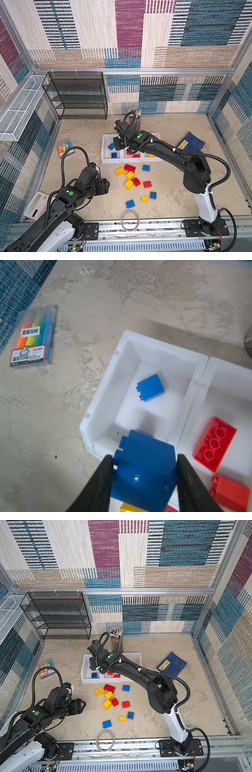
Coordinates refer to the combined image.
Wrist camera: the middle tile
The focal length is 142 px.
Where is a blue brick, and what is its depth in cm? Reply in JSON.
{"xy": [146, 473], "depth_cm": 8.3}
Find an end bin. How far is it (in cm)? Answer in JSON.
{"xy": [111, 391], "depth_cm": 20.9}
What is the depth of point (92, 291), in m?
0.35
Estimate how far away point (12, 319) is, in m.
0.42
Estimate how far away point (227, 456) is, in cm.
21.2
